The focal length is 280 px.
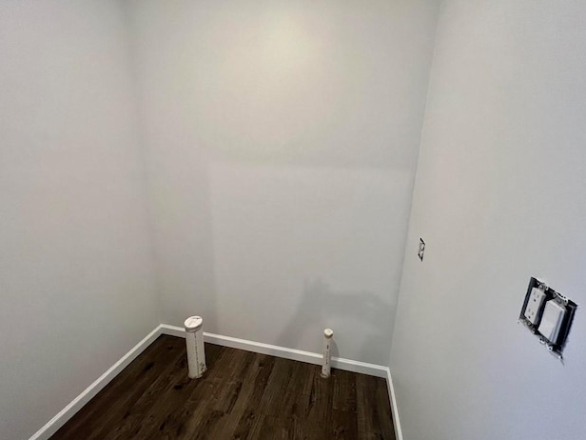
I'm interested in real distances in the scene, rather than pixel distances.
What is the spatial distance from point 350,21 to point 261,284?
1.67 meters

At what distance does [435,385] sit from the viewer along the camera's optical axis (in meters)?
1.09

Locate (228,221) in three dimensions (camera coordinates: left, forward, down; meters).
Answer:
(0.44, 1.91, 0.01)

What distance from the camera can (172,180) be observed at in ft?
6.34

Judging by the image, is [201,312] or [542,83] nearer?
[542,83]

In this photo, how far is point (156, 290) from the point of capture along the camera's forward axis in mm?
2221

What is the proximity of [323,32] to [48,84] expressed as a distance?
1.38 metres

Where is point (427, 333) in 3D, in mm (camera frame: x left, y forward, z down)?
(-585, 1211, 493)

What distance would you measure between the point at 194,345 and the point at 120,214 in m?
0.97

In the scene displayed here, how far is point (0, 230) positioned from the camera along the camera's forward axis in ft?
3.95

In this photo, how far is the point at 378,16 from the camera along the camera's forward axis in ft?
4.61

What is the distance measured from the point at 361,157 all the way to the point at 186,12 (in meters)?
1.31

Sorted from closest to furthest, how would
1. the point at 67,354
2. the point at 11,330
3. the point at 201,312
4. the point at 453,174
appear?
the point at 453,174, the point at 11,330, the point at 67,354, the point at 201,312

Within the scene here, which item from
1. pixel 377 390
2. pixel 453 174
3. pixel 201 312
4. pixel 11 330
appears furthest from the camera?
pixel 201 312

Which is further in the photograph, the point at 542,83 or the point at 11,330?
the point at 11,330

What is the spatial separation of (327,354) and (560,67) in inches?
72.4

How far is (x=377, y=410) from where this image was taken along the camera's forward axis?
172 centimetres

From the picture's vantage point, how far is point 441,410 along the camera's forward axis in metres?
1.01

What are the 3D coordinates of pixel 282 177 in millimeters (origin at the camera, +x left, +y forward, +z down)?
(68, 1747, -267)

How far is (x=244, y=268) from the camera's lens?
78.0 inches

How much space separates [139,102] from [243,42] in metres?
0.80

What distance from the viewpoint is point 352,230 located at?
1735mm

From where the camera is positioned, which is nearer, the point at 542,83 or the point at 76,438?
the point at 542,83
